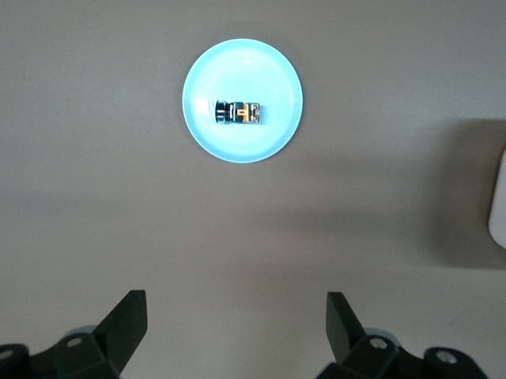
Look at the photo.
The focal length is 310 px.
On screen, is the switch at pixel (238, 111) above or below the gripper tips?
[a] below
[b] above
b

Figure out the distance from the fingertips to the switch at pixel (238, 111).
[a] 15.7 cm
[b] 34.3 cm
b

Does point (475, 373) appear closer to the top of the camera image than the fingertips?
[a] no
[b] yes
a

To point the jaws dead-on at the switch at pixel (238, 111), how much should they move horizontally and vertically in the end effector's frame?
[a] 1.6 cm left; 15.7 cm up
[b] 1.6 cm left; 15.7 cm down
a

